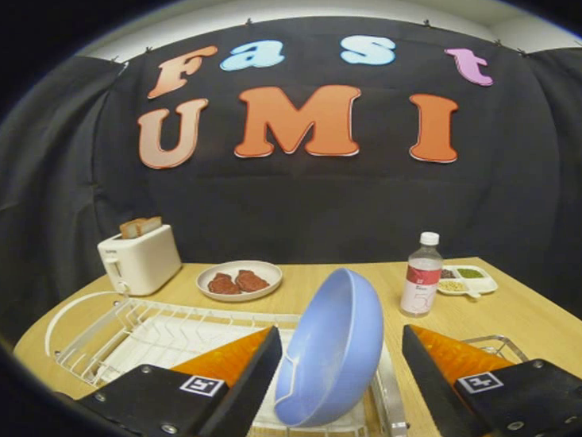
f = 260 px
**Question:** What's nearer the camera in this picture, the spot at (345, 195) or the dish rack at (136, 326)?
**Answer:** dish rack at (136, 326)

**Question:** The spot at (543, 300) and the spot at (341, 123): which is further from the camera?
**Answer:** spot at (341, 123)

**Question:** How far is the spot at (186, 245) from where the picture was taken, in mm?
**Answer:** 802

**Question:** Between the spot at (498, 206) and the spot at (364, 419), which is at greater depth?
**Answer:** spot at (498, 206)

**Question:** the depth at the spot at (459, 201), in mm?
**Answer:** 649

